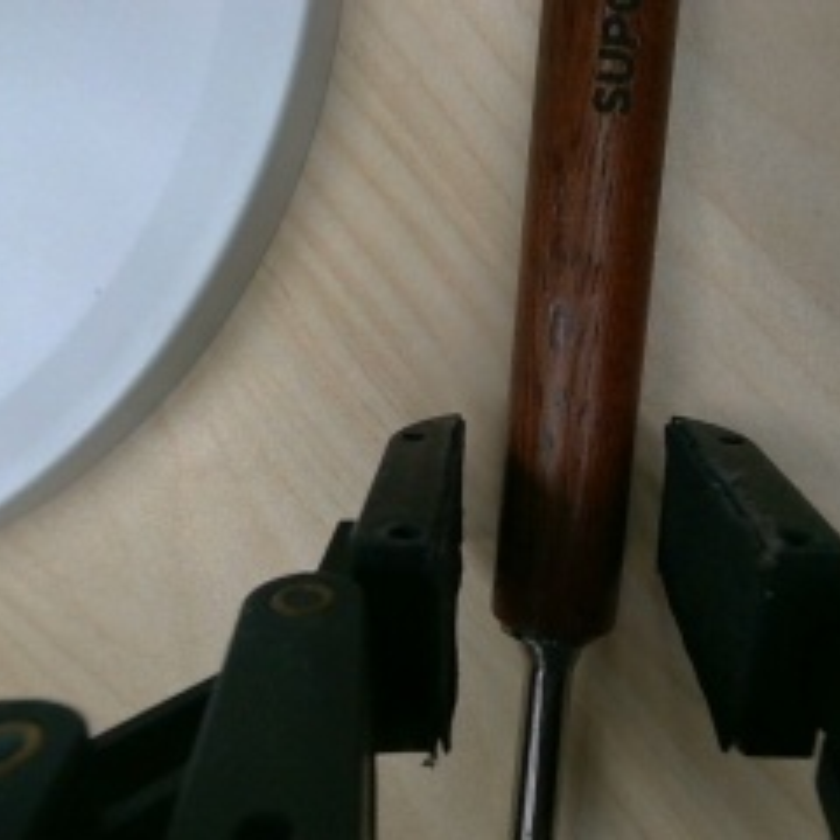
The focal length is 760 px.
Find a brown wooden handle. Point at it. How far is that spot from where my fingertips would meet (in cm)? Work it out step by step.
Where the fingertips would meet: at (549, 464), depth ≈ 11.2 cm
Brown wooden handle: at (607, 57), depth ≈ 9.6 cm
Ahead = object depth − fingertip depth = 9.6 − 11.2 = -1.6 cm
Right of the fingertips ≈ 0.6 cm
Down from the fingertips ≈ -5.2 cm
Total distance = √(ahead² + right² + down²) = √((-1.6)² + 0.6² + (-5.2)²) = 5.5 cm
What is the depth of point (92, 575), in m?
0.122
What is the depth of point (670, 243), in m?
0.114
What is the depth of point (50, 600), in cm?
12.2
